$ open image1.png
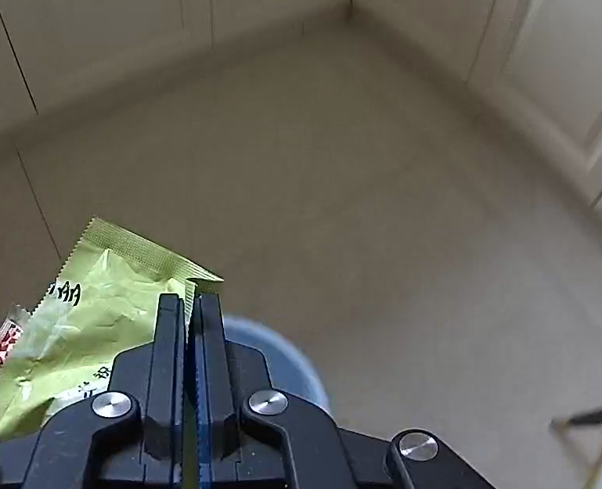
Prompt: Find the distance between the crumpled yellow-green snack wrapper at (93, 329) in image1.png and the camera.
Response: 4.5 inches

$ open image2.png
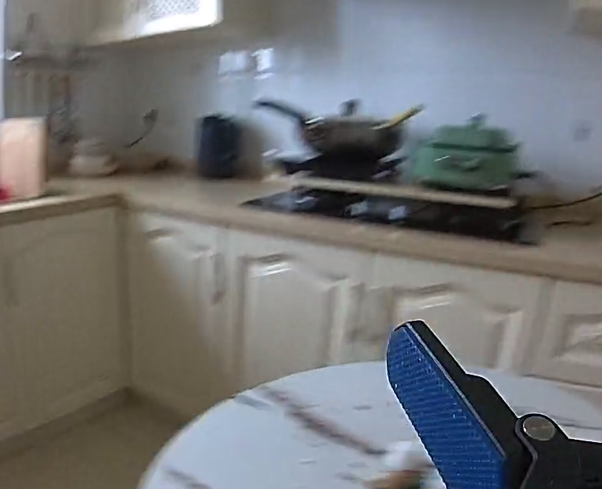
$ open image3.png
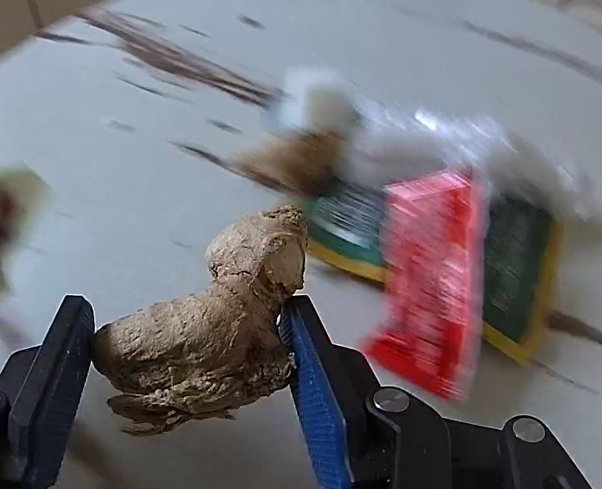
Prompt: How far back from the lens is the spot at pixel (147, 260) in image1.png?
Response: 5.2 inches

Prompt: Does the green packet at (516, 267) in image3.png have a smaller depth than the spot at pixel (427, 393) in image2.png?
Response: no

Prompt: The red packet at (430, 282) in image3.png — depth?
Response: 6.2 inches

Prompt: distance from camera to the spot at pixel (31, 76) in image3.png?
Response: 10.2 inches

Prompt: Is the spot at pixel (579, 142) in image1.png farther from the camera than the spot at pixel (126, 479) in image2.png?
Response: no

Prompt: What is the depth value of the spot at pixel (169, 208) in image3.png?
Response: 7.9 inches

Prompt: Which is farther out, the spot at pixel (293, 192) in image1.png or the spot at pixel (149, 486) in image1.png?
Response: the spot at pixel (293, 192) in image1.png

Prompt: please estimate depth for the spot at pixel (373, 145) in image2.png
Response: 48.8 inches

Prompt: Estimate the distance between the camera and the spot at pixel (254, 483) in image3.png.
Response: 5.4 inches

